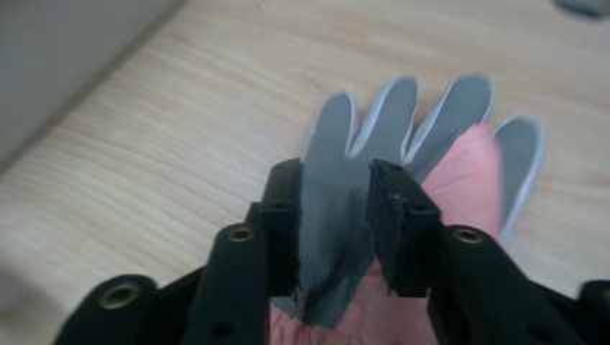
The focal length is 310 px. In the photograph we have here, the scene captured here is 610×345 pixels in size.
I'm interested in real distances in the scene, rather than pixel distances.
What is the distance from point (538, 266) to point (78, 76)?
293mm

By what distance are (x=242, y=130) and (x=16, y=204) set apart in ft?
0.447

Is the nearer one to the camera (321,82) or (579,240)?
(579,240)

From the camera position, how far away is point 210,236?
0.165m

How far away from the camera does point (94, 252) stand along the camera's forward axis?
6.44 inches

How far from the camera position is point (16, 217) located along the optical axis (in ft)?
0.576

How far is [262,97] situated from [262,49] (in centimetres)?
4.8

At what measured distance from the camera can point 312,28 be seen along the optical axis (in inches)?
9.58

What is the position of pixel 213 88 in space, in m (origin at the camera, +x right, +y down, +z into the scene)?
(-0.063, -0.058, 0.217)

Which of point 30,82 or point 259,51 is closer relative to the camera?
point 30,82

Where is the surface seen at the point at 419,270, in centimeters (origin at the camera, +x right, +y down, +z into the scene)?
(2.8, 2.4, 7.6)

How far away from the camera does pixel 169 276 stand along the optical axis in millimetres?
155

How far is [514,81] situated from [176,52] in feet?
0.792

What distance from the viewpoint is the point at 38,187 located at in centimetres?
18.5

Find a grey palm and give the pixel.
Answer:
(389, 114)

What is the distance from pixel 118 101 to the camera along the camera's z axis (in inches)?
8.49

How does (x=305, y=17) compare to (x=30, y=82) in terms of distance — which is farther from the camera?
(x=305, y=17)

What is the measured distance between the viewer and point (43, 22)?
178 millimetres
